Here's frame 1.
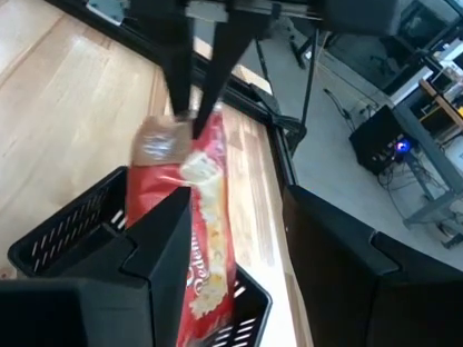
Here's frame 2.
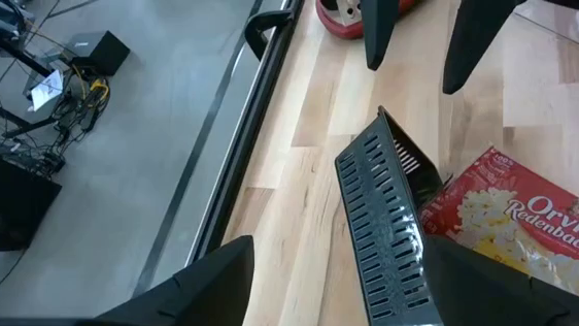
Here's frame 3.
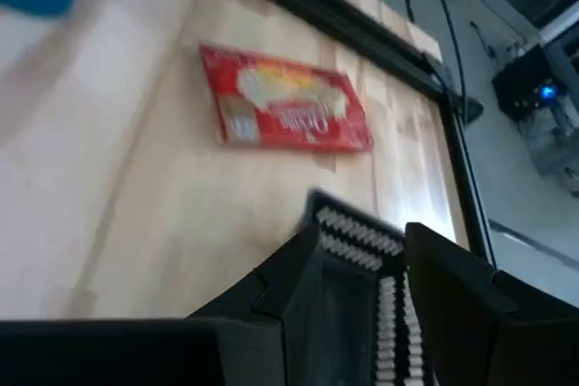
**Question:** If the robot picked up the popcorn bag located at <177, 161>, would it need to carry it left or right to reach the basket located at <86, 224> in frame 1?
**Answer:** left

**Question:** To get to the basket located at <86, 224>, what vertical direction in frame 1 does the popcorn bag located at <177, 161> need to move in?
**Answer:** down

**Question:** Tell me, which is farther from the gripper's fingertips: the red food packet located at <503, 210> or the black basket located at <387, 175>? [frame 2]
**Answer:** red food packet

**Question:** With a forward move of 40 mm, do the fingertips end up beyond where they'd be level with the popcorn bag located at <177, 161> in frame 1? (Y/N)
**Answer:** N

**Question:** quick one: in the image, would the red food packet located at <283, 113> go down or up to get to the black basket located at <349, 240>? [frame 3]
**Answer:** down

